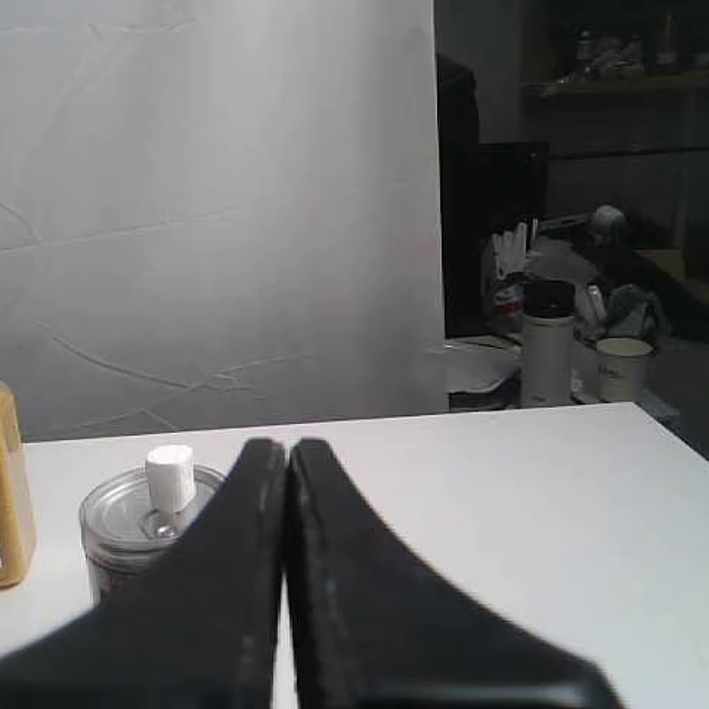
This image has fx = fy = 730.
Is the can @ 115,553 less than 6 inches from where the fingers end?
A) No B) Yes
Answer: A)
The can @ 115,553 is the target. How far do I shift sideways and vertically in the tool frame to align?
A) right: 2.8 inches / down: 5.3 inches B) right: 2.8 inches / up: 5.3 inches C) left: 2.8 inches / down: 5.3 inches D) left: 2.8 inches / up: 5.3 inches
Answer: C)
